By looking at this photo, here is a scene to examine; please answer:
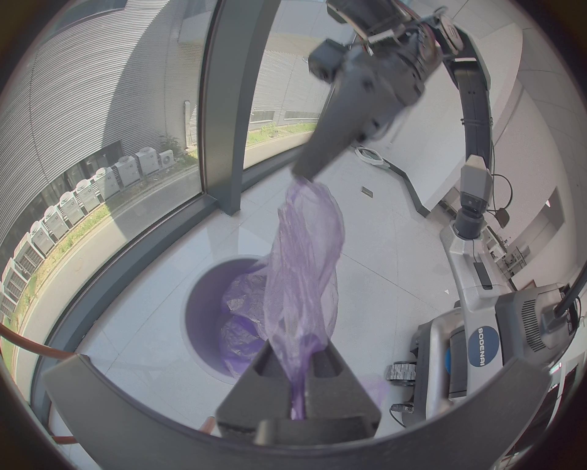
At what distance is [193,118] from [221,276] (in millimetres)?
509

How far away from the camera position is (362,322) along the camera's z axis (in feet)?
1.72

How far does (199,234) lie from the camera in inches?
22.12

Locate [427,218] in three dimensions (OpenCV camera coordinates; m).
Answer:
(1.495, -0.178, 1.446)

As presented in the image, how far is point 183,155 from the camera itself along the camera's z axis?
451 mm

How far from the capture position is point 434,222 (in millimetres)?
1468

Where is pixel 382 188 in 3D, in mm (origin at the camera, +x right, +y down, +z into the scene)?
(920, -486, 1488)

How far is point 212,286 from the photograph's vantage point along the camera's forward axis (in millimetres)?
289

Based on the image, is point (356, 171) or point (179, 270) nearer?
point (179, 270)

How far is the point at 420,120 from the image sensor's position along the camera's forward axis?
1.61m

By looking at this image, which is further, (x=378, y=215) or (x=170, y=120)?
(x=378, y=215)

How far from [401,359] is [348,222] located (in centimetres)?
72.0

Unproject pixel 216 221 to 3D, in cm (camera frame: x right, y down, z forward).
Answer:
(-32.1, -5.4, 62.2)

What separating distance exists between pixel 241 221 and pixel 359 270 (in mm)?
566

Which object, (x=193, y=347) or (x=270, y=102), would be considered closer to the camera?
(x=193, y=347)

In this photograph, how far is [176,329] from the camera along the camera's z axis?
0.34m

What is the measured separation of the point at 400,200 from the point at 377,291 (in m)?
1.26

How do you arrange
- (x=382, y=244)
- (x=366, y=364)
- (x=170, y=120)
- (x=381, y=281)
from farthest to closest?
1. (x=382, y=244)
2. (x=381, y=281)
3. (x=366, y=364)
4. (x=170, y=120)

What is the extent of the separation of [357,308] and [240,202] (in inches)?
25.55

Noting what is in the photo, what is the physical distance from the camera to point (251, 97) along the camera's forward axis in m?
0.36

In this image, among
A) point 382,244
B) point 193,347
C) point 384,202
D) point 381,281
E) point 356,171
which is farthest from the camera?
point 356,171

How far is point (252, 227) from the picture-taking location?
26.11 inches

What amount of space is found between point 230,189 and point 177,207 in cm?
23.3
